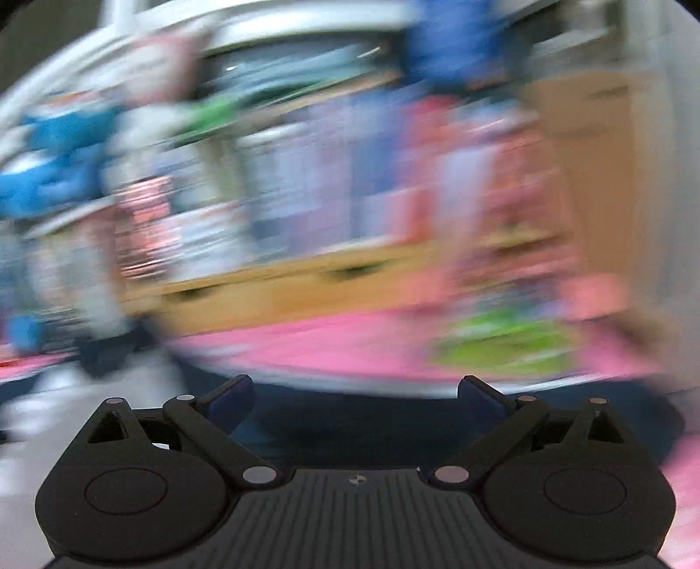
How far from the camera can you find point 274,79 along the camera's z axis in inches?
14.86

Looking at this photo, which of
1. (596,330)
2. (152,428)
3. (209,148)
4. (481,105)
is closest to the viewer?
(152,428)

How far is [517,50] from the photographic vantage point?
313mm

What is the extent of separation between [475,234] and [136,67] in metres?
0.552

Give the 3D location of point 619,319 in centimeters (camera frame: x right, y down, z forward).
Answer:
(28.4, 1.9, 27.1)

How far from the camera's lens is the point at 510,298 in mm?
275

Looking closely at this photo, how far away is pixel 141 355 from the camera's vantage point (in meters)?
0.327

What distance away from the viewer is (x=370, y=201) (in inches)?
17.03

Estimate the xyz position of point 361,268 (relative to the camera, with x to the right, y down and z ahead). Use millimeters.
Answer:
(6, -44, 420)

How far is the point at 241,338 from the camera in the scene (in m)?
0.384

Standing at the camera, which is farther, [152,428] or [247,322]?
[247,322]

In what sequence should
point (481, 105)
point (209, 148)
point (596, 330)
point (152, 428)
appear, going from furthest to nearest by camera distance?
1. point (209, 148)
2. point (481, 105)
3. point (596, 330)
4. point (152, 428)

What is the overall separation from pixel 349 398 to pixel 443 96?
389mm

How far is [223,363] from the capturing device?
338 millimetres

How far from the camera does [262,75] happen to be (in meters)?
0.372

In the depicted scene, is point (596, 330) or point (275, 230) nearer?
point (596, 330)

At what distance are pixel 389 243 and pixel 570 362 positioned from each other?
0.269 meters

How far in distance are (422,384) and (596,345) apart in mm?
189

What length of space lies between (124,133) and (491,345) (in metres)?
0.584

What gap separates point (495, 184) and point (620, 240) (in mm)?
170

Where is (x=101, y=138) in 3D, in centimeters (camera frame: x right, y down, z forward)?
(-40.6, -25.9, 35.2)

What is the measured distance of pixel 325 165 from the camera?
39.8cm
